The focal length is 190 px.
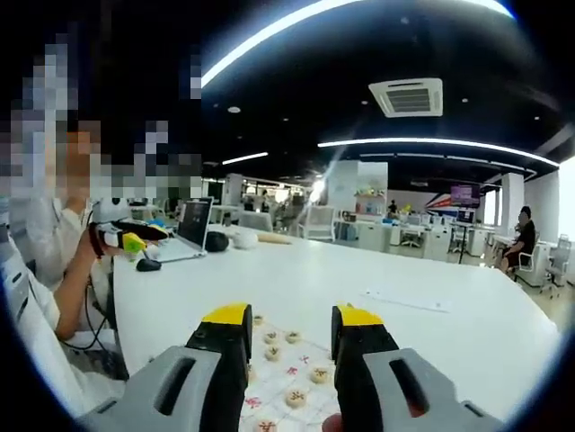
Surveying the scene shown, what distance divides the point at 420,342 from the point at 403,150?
17.231ft

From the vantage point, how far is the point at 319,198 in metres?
5.23

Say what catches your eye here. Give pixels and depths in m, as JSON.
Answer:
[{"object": "white table", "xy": [377, 270], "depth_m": 0.723}, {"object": "laptop", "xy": [190, 236], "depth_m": 0.842}, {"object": "chessboard", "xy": [296, 364], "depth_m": 0.239}]

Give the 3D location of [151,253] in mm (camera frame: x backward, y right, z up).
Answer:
(-639, -593, -150)

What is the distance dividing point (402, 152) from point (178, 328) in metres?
5.59

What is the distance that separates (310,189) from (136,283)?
5042mm

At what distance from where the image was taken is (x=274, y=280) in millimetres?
599

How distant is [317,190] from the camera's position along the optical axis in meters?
5.21

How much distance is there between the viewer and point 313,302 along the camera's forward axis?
0.46 meters

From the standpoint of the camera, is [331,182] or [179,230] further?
[331,182]

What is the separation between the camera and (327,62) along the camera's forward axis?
5.116 ft

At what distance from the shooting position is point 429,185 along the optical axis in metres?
4.34

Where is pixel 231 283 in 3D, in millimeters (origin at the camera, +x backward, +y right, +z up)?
(-546, -184, -202)

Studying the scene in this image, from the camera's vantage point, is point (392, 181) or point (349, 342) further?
point (392, 181)

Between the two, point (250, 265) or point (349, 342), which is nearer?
point (349, 342)

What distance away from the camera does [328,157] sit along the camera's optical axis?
16.881 ft

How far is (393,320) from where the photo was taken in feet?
1.16

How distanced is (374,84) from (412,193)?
393.0 cm
